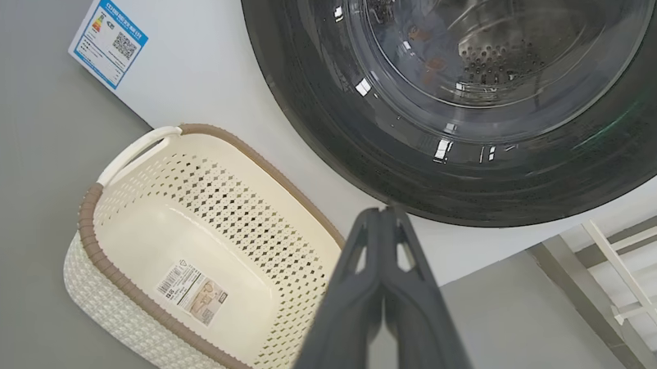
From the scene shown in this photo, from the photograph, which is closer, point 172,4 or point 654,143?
point 654,143

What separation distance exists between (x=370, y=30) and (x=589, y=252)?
5.100ft

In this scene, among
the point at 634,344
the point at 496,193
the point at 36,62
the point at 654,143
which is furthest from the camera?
the point at 634,344

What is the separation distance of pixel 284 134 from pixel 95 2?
264 mm

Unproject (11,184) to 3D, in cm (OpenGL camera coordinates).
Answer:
(-32.2, 0.1, -45.1)

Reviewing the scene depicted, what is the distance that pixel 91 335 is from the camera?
43.4 centimetres

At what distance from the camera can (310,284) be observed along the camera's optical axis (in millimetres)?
554

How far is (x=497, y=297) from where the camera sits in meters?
1.062

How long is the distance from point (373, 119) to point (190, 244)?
292 mm

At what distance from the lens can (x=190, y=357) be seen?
0.382 metres

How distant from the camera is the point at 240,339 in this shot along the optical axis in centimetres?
52.8

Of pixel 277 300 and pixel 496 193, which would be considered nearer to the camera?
pixel 496 193

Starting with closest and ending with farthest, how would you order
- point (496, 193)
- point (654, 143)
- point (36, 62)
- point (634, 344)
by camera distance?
point (654, 143) → point (496, 193) → point (36, 62) → point (634, 344)

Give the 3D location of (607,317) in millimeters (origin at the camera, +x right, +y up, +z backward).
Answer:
(1074, -525, -1435)

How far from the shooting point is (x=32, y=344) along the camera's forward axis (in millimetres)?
401

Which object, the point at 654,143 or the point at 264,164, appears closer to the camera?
the point at 654,143

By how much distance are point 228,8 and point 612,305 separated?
5.895 ft

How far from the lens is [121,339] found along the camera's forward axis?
408 millimetres

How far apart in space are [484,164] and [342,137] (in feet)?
0.517

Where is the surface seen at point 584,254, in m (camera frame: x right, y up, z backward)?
(1.044, -0.295, -1.522)

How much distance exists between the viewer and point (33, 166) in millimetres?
472

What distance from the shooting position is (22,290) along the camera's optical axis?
0.416 meters

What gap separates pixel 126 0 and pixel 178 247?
297 millimetres
